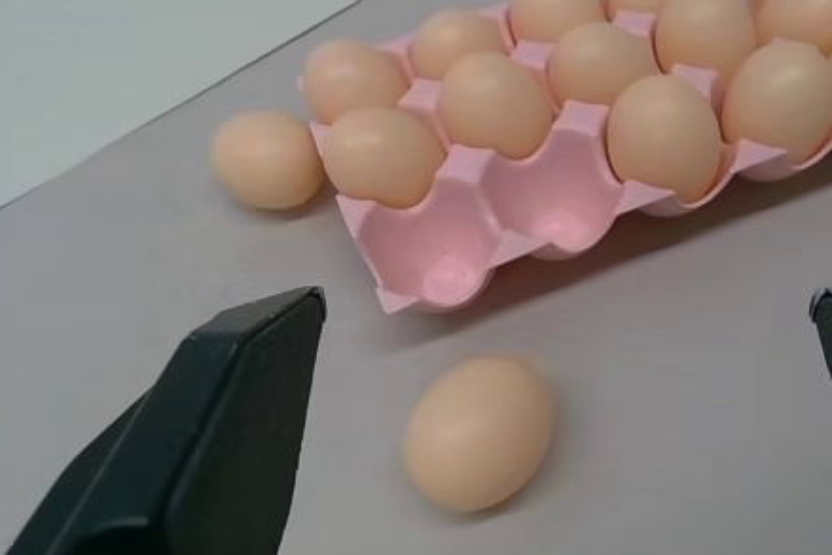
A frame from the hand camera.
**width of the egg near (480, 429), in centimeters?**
3.9 cm

